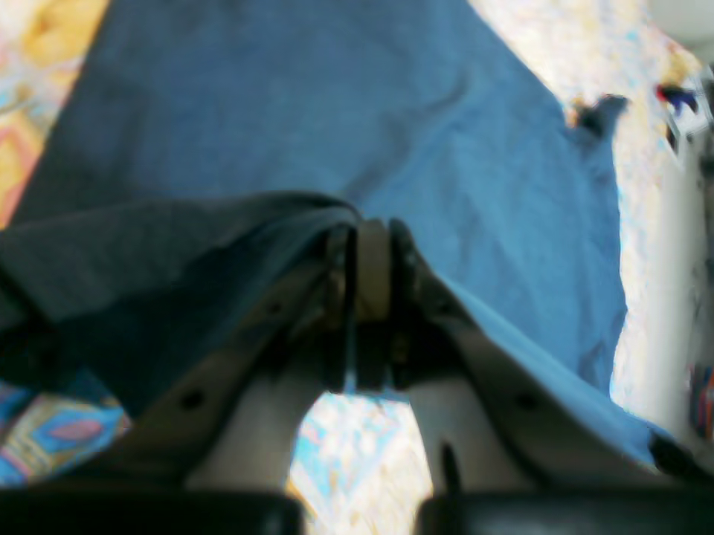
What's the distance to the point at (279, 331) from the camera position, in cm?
~8.0 cm.
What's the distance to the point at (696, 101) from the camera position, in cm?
~80.1 cm.
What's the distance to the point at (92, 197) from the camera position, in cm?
~16.1 cm.
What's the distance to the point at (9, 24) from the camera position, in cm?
~14.7 cm.
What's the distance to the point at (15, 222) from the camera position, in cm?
~14.6 cm.
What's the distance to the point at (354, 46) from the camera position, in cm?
~25.2 cm.
